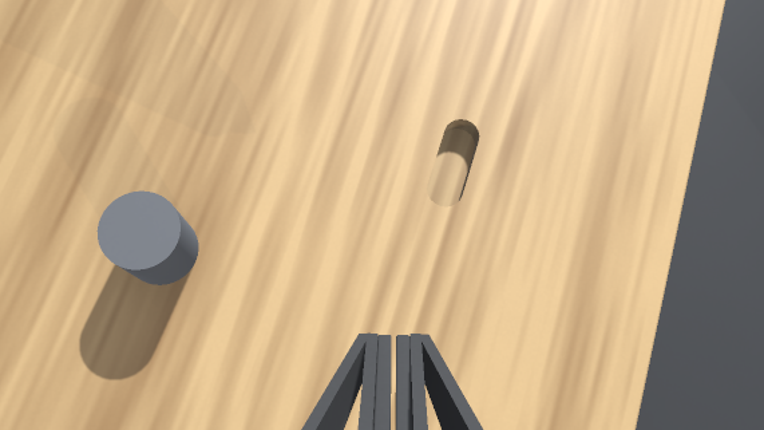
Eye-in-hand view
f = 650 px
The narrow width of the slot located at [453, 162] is 0.8 centimeters.
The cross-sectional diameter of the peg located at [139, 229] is 1.6 centimeters.
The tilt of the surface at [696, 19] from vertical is 90 degrees.
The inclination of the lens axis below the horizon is 74 degrees.
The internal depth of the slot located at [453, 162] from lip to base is 0.5 centimeters.
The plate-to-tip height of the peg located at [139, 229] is 1.7 centimeters.
